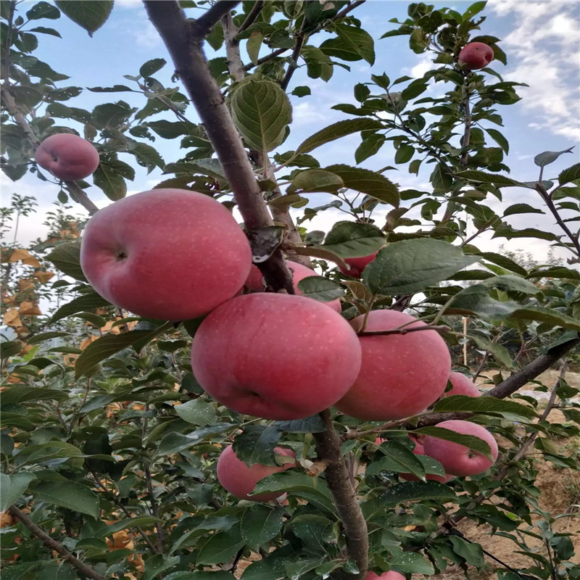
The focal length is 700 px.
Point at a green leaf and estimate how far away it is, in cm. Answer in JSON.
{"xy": [413, 266], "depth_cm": 37.7}
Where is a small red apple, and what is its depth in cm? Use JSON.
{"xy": [275, 356], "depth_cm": 34.1}
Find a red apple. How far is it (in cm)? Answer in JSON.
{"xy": [166, 254], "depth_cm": 34.6}
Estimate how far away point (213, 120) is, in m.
0.344
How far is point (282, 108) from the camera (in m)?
0.402
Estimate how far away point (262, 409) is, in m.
0.366
